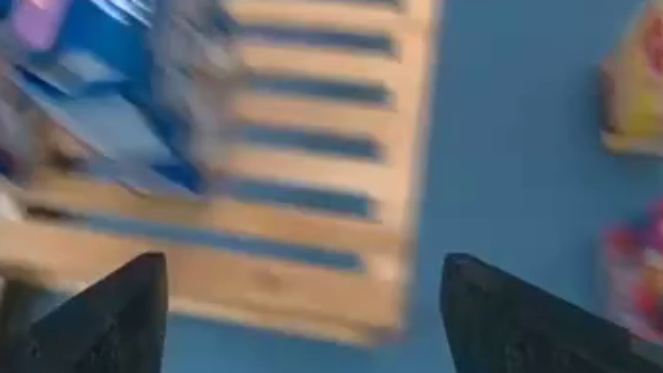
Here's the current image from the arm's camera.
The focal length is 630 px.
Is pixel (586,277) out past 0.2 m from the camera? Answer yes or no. Yes.
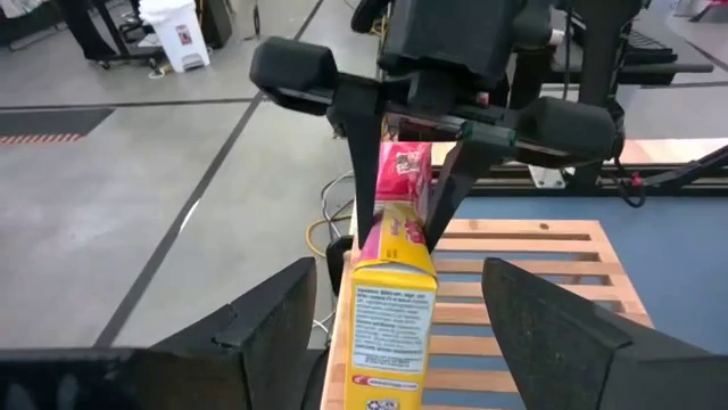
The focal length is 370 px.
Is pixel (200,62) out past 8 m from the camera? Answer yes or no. No.
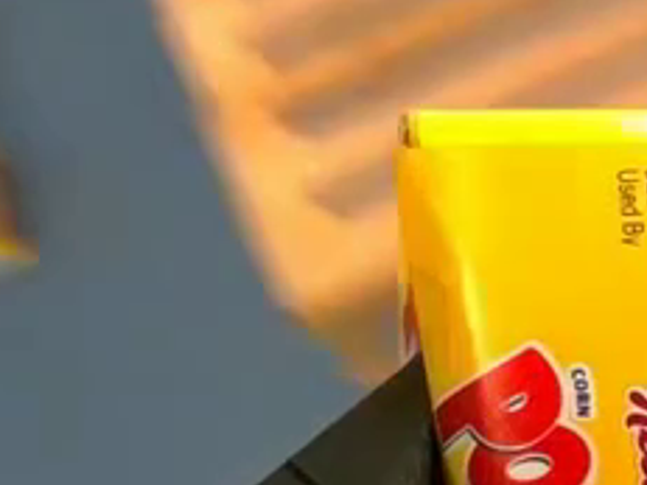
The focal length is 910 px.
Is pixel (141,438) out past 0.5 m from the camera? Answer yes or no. No.
